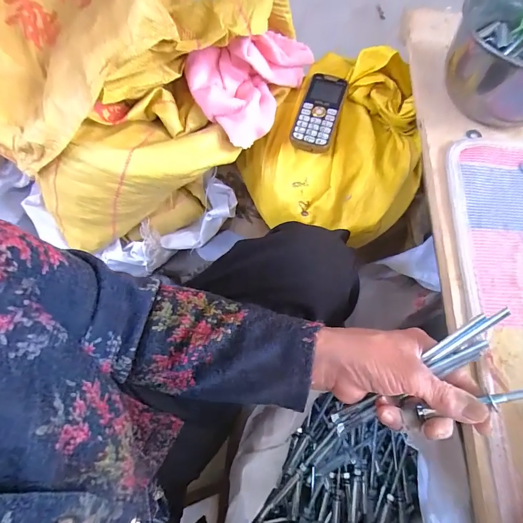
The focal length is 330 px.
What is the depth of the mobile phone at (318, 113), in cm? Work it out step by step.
Edges: (331, 75), (305, 151)
Real size across the line of sight ≈ 11.3 cm
Apparent size = √((331 - 305)² + (151 - 75)²) = 80 px
Depth = focal length × real size / apparent size = 330 × 11.3 / 80 = 46.6 cm
